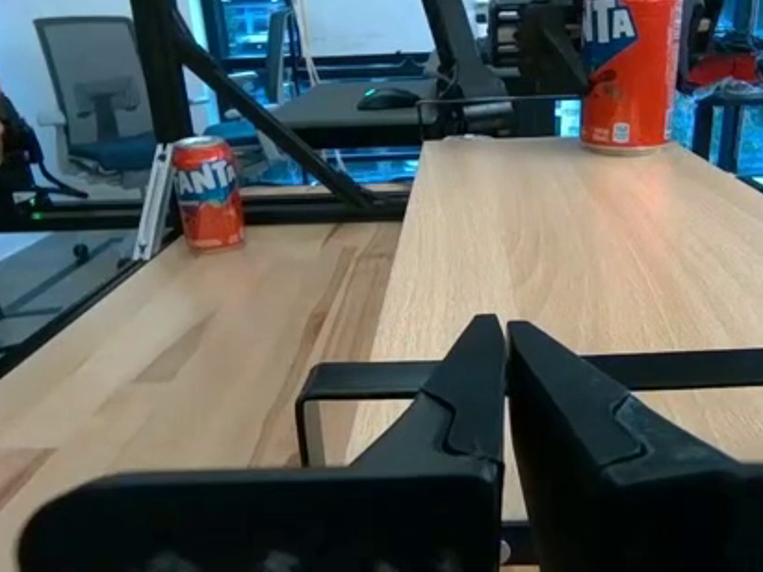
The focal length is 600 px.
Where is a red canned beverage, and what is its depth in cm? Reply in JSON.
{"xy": [206, 192], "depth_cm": 67.3}
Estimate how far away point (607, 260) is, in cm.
24.7
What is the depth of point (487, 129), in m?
0.706
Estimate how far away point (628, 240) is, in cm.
26.8
